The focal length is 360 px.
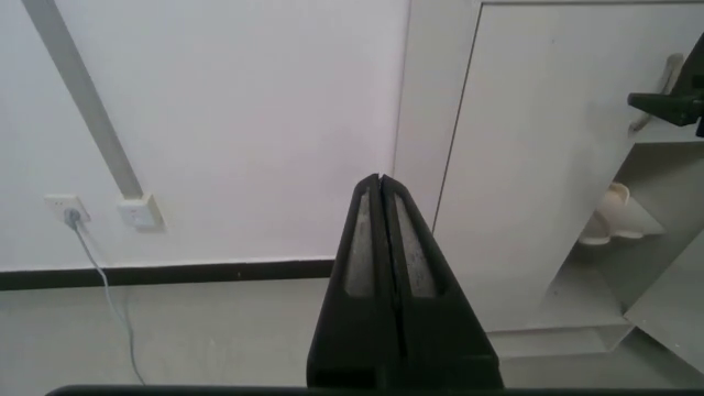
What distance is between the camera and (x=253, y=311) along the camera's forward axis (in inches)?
35.09

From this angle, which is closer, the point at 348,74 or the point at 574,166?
the point at 574,166

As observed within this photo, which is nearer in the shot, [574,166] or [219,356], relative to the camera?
[574,166]

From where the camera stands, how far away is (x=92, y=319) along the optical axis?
86.2 cm

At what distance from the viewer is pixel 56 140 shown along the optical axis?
66.8cm

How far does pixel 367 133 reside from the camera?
714 mm

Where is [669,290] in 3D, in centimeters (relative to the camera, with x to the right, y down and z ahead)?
(61.3, 17.1, 66.6)

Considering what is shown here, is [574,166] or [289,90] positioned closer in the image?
[574,166]

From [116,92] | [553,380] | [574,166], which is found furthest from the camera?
[553,380]

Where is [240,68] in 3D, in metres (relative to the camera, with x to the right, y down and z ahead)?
(-0.189, -0.232, 0.621)

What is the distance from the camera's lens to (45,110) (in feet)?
2.074

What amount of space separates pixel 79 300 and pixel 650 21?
120.4cm

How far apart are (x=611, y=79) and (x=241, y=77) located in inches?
21.49

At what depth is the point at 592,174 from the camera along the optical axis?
48.3cm

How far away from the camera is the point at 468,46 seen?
0.351 metres

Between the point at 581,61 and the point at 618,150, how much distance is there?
15.8cm

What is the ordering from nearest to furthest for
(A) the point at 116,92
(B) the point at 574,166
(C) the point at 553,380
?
(B) the point at 574,166, (A) the point at 116,92, (C) the point at 553,380

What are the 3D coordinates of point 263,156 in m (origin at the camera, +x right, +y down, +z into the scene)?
(-0.174, -0.091, 0.728)

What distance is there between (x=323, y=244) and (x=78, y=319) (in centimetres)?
62.3

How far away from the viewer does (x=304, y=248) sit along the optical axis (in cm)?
90.2

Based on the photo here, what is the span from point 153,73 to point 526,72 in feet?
1.911

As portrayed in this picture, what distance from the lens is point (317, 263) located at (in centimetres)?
92.7

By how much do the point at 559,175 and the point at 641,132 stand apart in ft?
0.352
